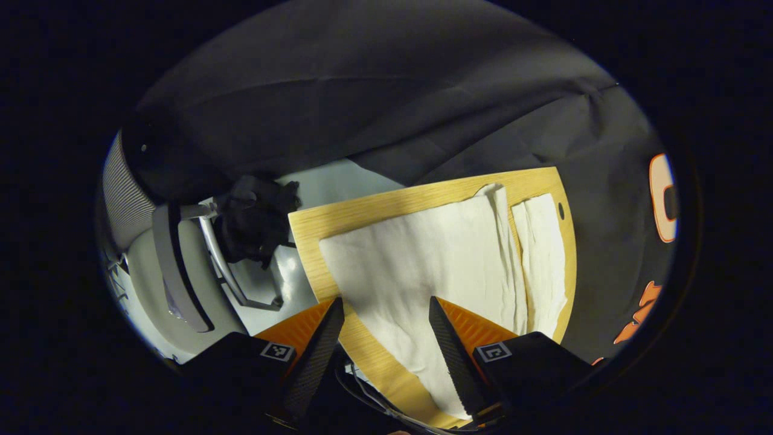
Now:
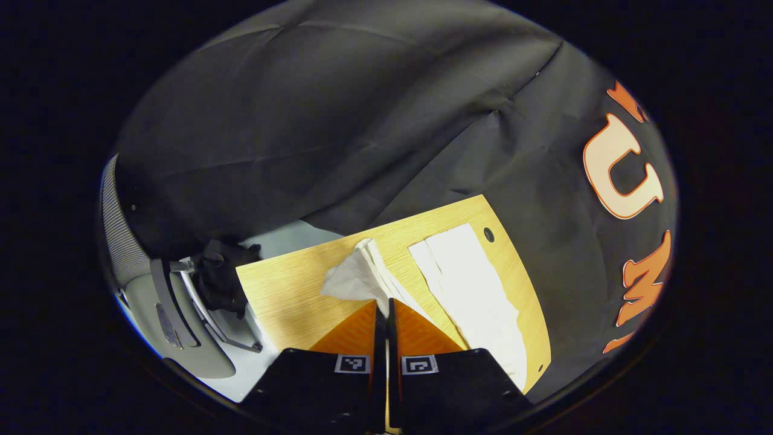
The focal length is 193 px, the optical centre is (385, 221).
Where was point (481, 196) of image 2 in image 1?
[554, 168]
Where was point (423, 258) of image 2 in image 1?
[521, 222]
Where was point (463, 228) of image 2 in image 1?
[547, 198]
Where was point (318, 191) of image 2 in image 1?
[383, 128]
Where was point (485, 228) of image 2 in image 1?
[559, 203]
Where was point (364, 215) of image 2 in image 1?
[422, 163]
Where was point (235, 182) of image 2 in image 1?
[284, 104]
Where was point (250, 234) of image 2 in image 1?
[289, 170]
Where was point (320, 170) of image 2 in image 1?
[395, 102]
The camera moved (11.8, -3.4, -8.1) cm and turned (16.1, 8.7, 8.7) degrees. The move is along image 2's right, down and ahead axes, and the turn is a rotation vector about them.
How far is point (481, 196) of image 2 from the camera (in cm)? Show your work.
Same point in image 1: (554, 168)
Lens distortion: too large to triangulate
Depth by eye ≈ 67.3 cm
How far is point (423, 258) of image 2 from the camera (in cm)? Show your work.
Same point in image 1: (521, 222)
Lens distortion: too large to triangulate
Depth by eye ≈ 37.4 cm
